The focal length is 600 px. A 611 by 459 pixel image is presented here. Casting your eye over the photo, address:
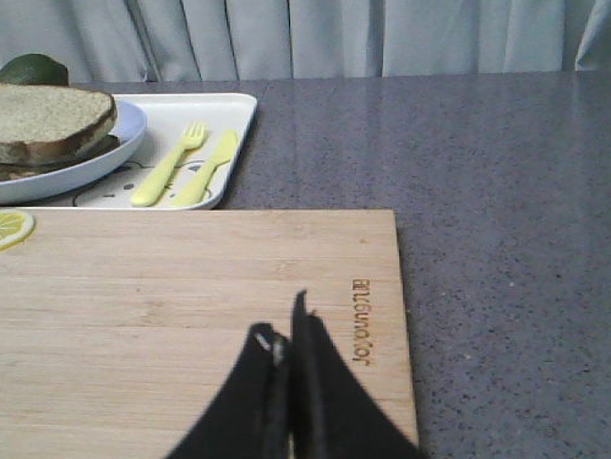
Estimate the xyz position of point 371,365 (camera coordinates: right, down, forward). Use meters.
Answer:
(0.033, 0.067, 0.306)

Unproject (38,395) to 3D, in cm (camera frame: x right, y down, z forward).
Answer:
(-13.1, 8.1, 29.6)

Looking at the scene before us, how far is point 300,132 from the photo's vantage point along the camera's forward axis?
0.615 metres

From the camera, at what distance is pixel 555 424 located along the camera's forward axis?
0.969 feet

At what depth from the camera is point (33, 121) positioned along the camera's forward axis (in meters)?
0.490

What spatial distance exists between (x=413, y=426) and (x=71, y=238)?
10.57 inches

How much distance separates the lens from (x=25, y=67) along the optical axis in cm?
62.5

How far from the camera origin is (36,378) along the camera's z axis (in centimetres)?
30.6

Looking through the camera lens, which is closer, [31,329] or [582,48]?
[31,329]

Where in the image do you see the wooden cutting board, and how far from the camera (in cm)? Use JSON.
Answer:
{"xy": [135, 327], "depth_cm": 33.7}

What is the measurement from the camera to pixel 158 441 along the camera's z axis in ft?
0.892

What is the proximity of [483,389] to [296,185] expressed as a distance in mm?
251

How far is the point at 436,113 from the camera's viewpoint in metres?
0.641

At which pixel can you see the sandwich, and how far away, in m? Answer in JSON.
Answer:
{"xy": [17, 127], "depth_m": 0.483}

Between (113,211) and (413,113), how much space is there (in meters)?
0.343

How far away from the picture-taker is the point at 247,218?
1.418ft

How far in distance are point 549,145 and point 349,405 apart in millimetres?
533

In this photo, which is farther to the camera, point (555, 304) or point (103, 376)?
point (555, 304)

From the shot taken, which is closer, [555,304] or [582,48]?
[555,304]
